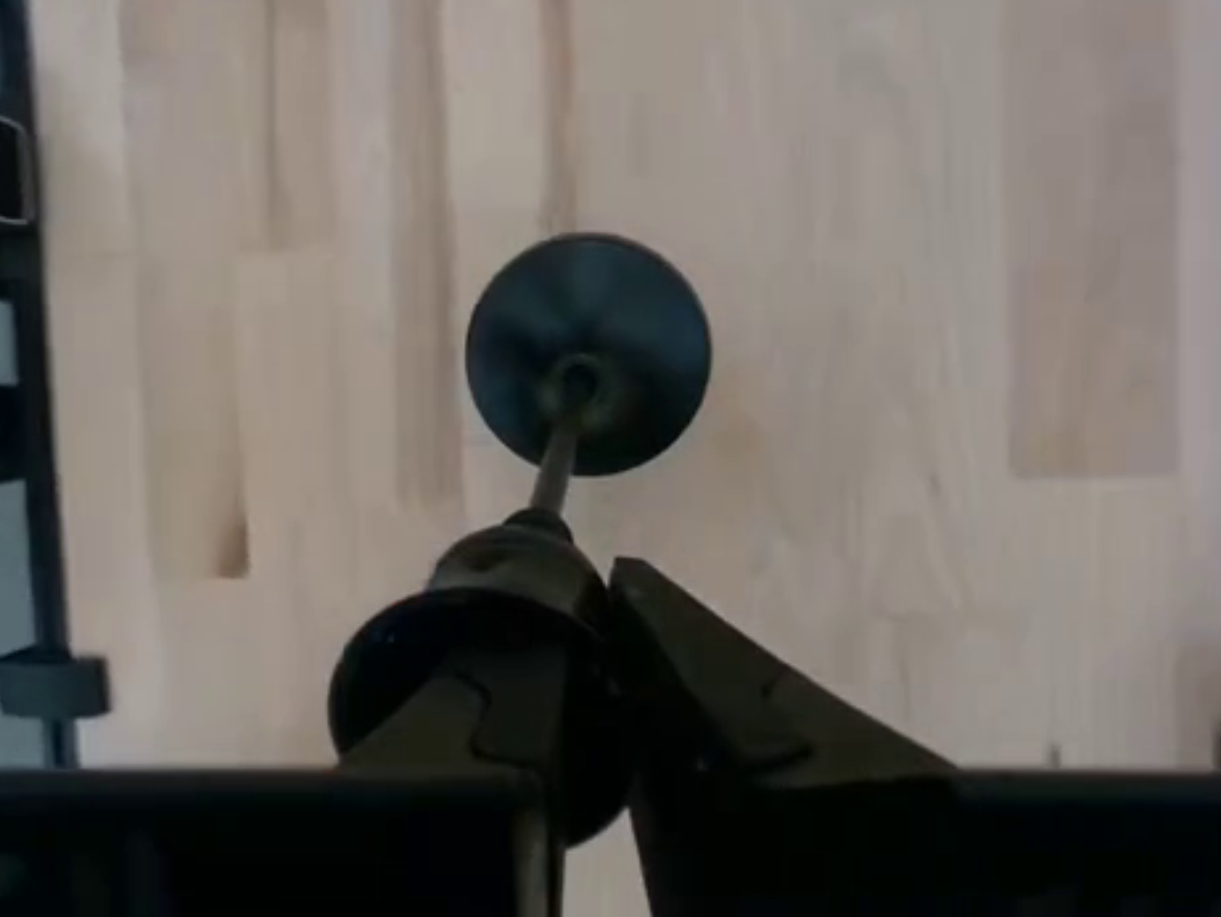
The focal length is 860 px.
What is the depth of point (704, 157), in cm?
29.8
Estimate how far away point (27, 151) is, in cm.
36.0
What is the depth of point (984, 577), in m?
0.283
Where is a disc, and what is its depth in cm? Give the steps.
Pixel: (588, 307)
Edge pixels: (466, 354), (709, 354)
Size in the image = 709 − 466 = 243 px
True size ≈ 6.1 cm
Depth = focal length × true size ÷ size in the image = 860 × 6.1 ÷ 243 = 21.6 cm
